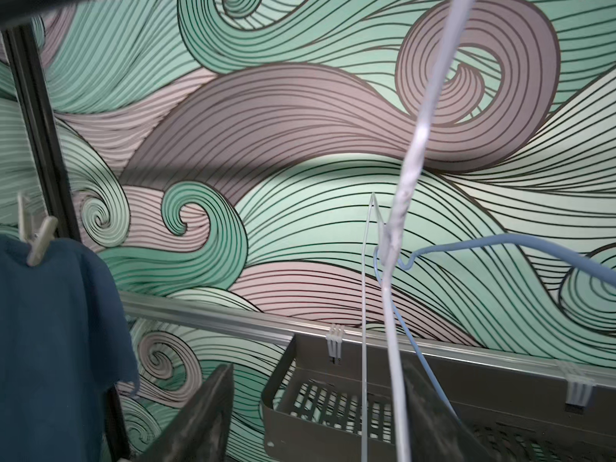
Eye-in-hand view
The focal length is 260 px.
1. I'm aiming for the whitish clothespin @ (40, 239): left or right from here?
left
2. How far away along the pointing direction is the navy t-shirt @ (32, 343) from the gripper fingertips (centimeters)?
14.7
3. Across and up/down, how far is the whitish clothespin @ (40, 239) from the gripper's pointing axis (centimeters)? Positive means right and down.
[-32.1, 6.1]
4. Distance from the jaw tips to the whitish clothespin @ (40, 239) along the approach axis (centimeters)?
20.5
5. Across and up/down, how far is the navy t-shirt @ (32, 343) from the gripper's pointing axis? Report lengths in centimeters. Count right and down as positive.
[-32.0, 15.7]
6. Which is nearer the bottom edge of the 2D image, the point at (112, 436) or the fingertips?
the point at (112, 436)
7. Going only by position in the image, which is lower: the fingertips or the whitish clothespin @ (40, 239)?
the fingertips
